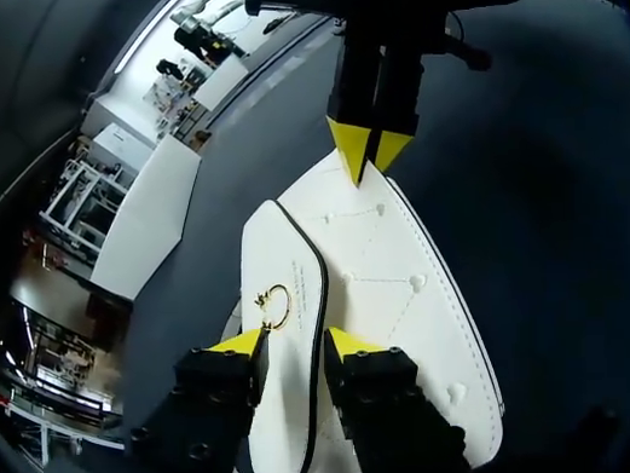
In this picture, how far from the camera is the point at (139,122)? About 4.3 m.
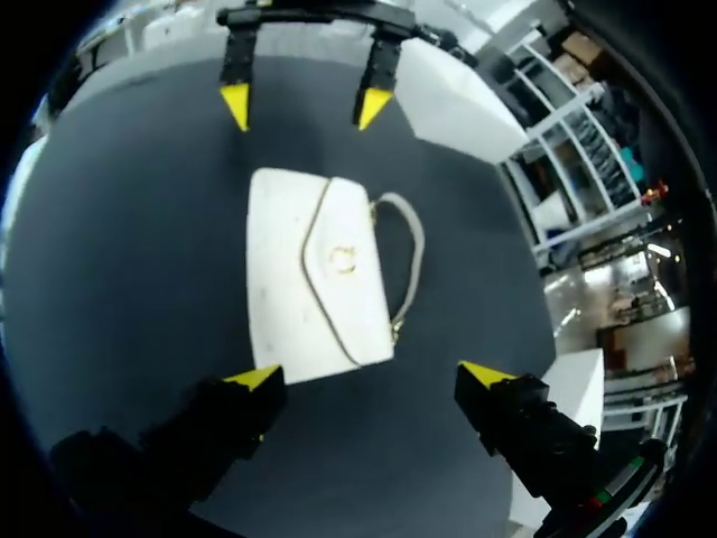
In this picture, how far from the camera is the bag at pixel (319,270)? About 0.2 m.
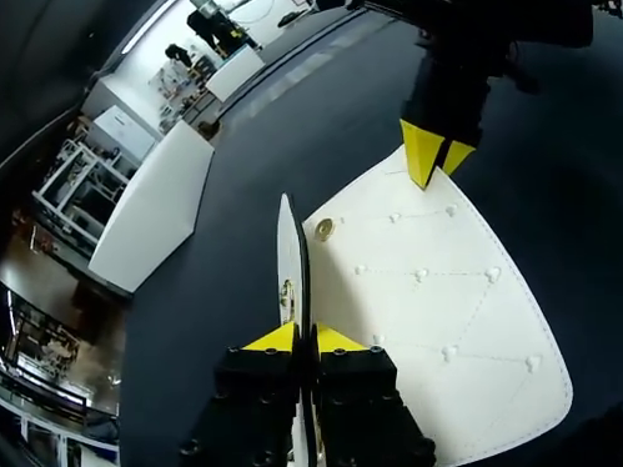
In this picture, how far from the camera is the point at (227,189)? About 0.5 m.
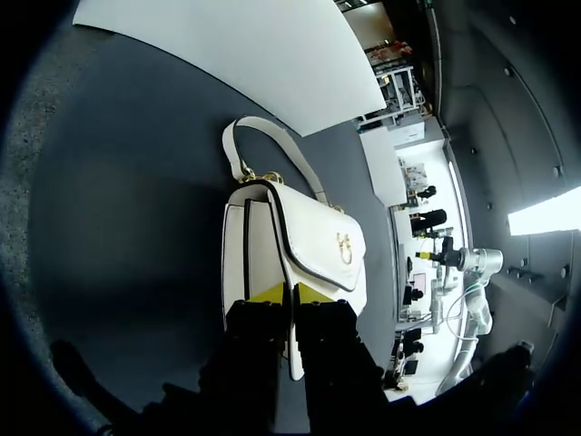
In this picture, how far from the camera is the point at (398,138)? About 4.3 m.
